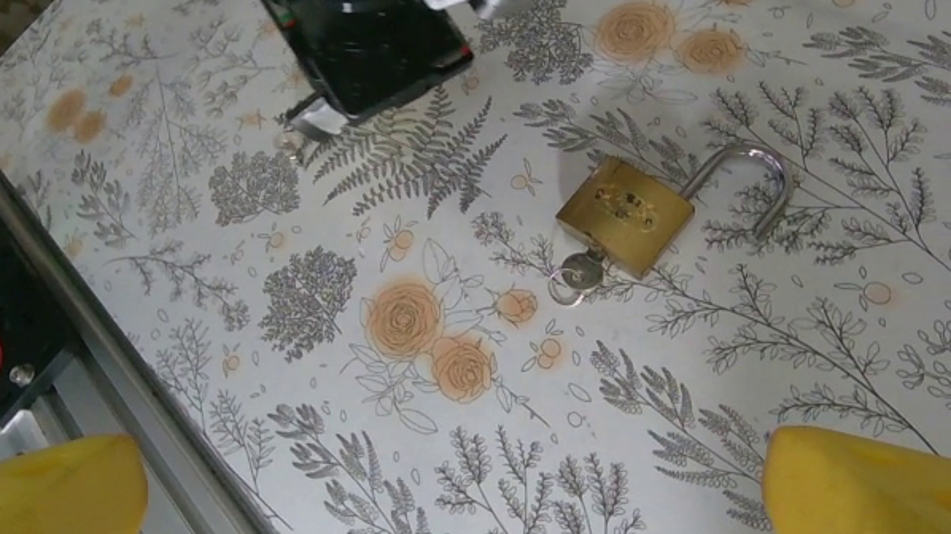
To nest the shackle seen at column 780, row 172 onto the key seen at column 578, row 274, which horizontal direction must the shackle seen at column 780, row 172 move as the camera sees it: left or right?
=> left
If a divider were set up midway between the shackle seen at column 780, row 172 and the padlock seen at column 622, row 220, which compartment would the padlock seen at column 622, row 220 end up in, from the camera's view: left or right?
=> left
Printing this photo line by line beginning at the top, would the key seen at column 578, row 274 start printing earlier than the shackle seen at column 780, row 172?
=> no
